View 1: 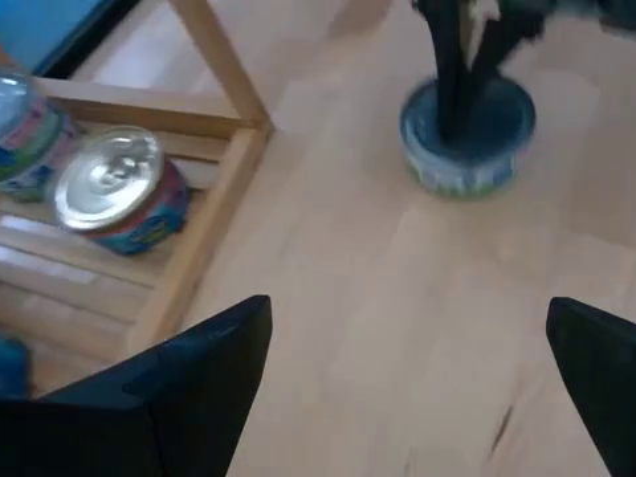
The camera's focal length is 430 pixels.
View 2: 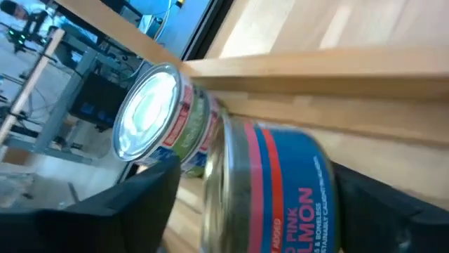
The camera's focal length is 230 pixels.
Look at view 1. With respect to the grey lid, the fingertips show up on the right side of the frame.
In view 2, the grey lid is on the left.
